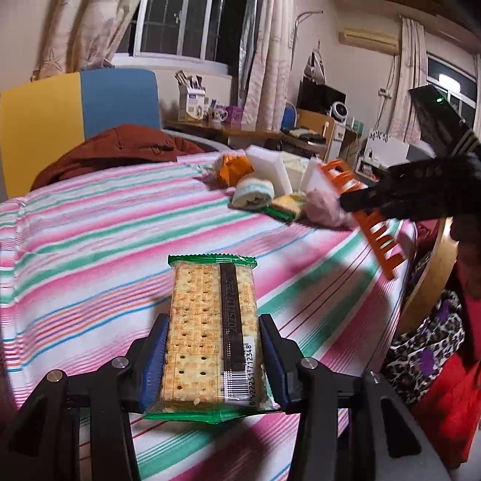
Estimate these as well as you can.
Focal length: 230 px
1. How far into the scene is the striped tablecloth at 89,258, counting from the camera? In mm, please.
198 mm
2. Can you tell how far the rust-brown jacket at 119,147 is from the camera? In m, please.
0.45 m
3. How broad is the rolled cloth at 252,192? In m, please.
0.06 m
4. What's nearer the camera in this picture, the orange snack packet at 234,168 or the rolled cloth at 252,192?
The rolled cloth
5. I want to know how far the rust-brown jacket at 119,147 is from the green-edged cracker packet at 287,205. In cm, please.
39 cm
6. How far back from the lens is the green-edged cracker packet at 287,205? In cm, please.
31 cm
